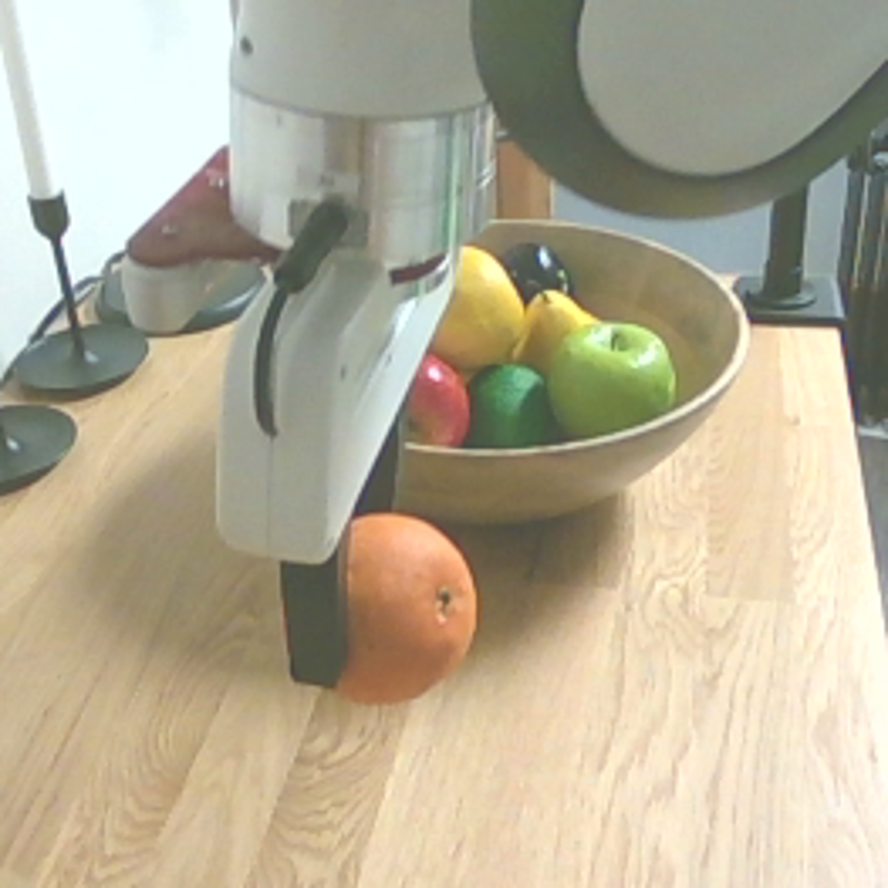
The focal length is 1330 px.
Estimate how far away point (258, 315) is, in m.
0.39
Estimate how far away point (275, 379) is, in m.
0.37
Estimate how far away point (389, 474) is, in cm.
54.3
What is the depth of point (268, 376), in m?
0.37
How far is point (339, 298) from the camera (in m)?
0.40
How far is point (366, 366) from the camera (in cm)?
42.9
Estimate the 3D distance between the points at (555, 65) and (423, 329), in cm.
21.5
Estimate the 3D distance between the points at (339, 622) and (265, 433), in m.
0.13
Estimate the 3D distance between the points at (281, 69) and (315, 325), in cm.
7.9
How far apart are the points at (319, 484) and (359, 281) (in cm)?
6.3
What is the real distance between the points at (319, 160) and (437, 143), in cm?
3.6
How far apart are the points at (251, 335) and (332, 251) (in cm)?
4.3
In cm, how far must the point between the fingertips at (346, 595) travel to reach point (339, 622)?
4.8
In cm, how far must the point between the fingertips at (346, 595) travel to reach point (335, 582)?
6.4
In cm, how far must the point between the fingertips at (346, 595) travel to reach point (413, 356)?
10.9
